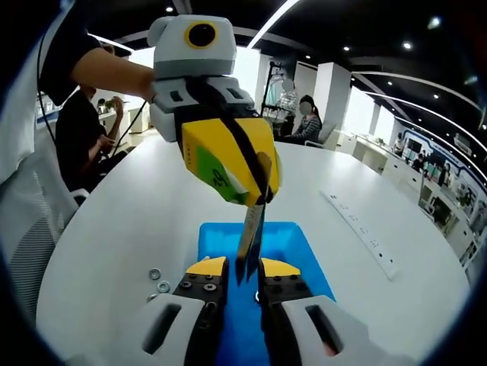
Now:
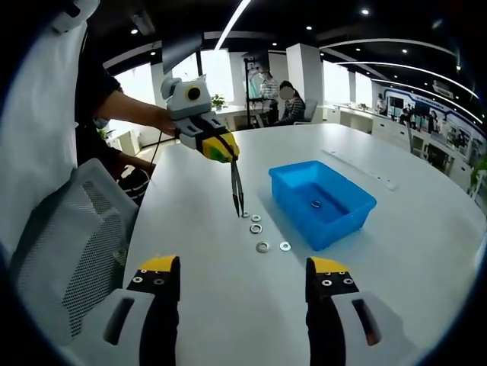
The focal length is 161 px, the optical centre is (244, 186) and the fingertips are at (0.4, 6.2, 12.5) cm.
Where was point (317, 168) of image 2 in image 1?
[291, 234]
